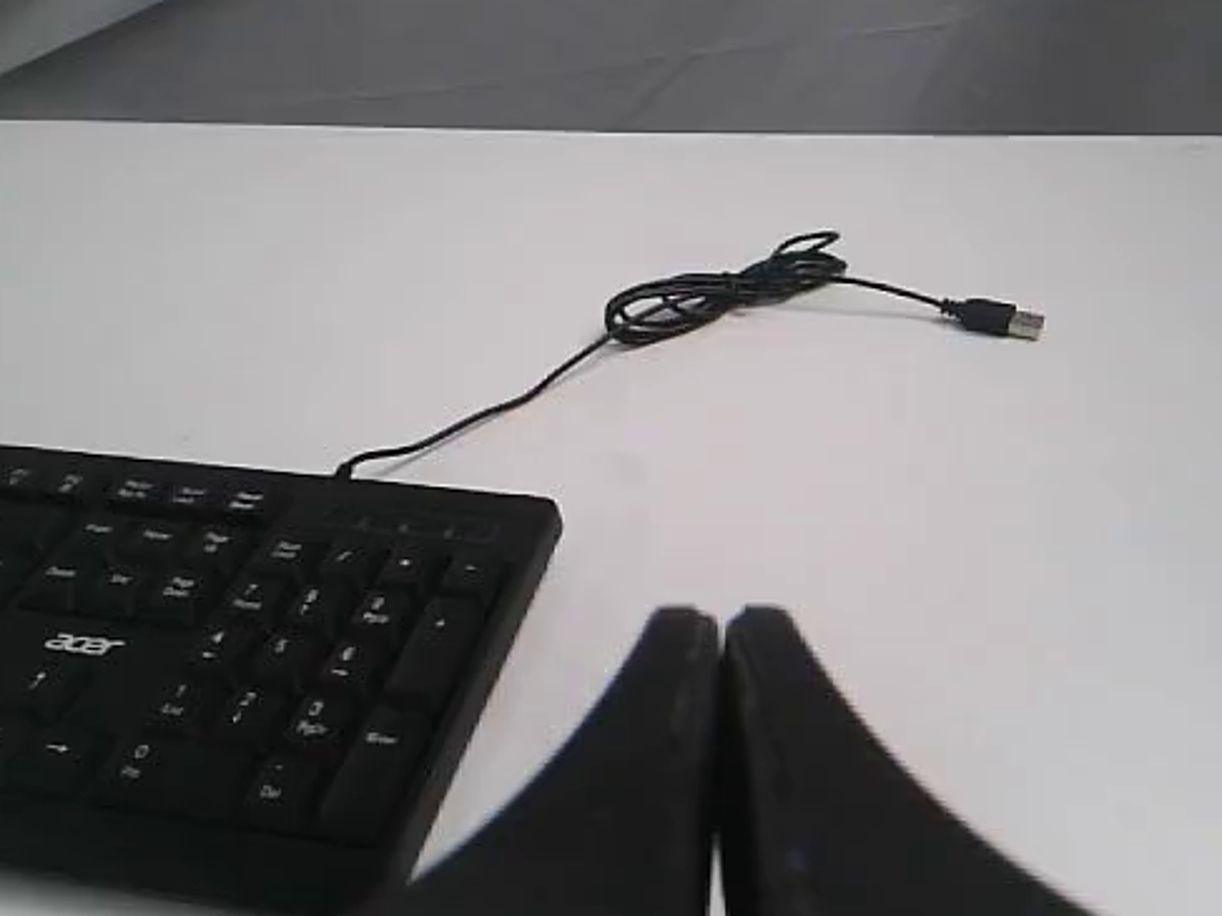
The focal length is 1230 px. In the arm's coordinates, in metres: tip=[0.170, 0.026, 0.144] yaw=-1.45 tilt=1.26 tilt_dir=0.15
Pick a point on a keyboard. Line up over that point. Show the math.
Keyboard: at (181, 653)
Going straight down, the gripper lands: below the image
Error right in the image ≈ -0.147 m
Error up in the image ≈ 0.149 m
Image right, in the arm's axes = (cos(yaw), sin(yaw)) = (cos(-1.45), sin(-1.45)) = (0.121, -0.993)
Image up, in the arm's axes = (-sin(yaw), cos(yaw)) = (0.993, 0.121)
Move = error right * image right + error up * image up = -0.147 * (0.121, -0.993) + 0.149 * (0.993, 0.121) = (0.130, 0.164) m
New position = tip + move = (0.170, 0.026) + (0.130, 0.164) = (0.300, 0.190) m
Length of the move = sqrt(0.130^2 + 0.164^2) = 0.209 m
Already lined up (within 0.02 m)? 0.209 >= 0.02, so no
